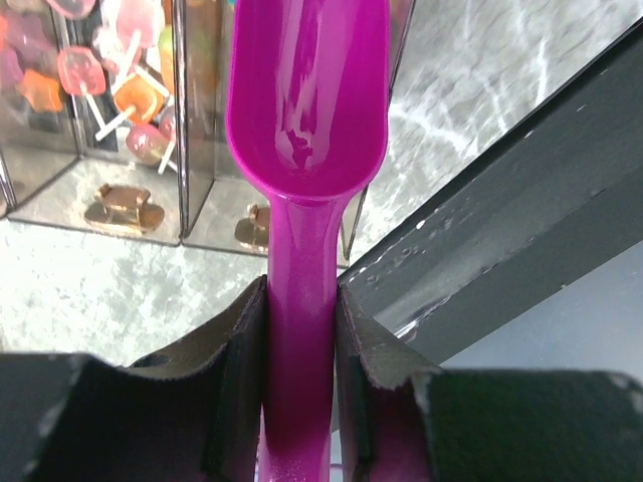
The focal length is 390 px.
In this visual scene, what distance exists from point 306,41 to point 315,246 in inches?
2.26

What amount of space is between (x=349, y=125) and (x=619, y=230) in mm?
228

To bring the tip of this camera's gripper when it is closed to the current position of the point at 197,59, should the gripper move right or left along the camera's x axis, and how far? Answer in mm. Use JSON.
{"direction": "left", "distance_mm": 50}

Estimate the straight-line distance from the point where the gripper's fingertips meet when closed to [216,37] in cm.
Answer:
12.8

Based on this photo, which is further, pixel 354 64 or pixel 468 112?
pixel 468 112

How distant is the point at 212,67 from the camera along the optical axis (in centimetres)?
19.2

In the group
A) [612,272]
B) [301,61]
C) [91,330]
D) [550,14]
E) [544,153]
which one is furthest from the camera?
[91,330]

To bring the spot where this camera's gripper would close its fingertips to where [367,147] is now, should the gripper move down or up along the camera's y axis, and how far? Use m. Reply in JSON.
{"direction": "up", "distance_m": 0.045}

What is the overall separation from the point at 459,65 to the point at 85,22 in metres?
0.181

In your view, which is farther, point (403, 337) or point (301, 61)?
point (403, 337)

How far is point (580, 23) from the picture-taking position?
0.184 m

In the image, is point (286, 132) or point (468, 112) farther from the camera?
point (468, 112)

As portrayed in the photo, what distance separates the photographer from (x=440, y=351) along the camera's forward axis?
31.8cm

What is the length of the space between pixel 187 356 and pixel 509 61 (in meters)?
0.203

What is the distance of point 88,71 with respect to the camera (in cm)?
19.4

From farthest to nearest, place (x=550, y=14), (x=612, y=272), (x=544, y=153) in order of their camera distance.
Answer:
(x=612, y=272)
(x=544, y=153)
(x=550, y=14)

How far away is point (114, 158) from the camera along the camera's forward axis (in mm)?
227

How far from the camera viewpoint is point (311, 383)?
0.384 feet

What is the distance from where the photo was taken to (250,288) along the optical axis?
0.436 feet

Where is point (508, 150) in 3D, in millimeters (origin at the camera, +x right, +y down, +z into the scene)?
(107, -53, 221)

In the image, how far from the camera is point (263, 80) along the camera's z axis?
0.110 metres

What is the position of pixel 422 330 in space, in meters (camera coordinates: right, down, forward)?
(0.079, 0.067, 0.303)

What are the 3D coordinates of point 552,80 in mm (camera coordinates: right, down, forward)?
(119, -83, 199)

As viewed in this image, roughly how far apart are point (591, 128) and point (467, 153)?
6.5 centimetres

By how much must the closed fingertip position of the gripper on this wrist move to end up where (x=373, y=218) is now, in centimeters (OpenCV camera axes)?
(4.0, -3.4, 10.2)

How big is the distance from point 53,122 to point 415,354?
0.223 m

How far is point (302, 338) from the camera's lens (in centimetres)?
11.7
